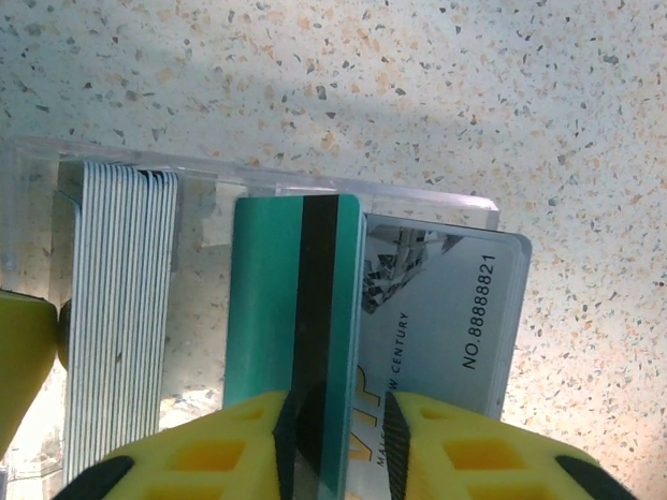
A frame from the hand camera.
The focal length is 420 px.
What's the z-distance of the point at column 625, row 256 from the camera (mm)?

184

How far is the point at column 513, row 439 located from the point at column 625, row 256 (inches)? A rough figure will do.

6

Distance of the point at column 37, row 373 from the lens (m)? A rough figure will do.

0.09

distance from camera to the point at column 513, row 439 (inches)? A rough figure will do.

3

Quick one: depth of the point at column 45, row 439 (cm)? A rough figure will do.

13

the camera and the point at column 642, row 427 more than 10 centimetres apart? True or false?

True

